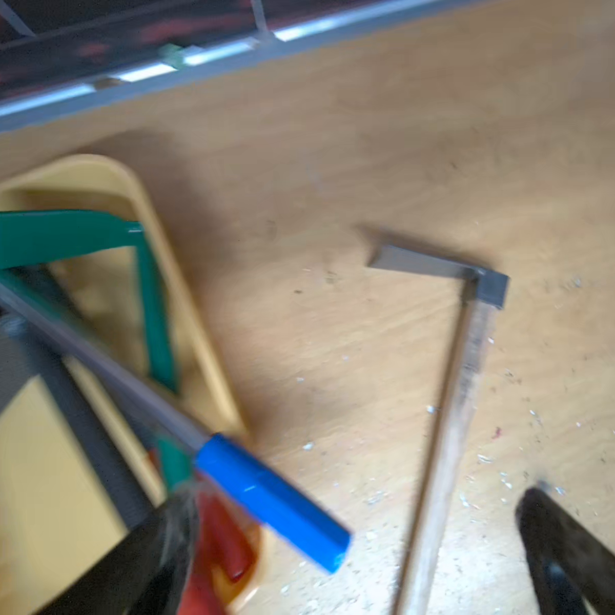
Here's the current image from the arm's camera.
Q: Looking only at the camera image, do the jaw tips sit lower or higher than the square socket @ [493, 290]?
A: lower
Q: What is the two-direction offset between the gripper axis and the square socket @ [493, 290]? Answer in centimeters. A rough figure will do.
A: right: 13 centimeters / down: 4 centimeters
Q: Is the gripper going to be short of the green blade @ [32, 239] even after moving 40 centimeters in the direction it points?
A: no
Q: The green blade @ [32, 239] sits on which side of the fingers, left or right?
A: left
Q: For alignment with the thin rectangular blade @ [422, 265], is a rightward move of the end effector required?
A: yes
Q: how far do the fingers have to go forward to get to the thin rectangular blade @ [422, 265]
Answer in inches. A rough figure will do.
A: 10 inches
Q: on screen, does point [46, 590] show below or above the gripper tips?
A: below
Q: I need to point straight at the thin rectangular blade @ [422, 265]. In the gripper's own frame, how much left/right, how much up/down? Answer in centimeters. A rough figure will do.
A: right: 7 centimeters / down: 3 centimeters
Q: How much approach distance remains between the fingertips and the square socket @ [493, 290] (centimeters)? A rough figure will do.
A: 23 centimeters
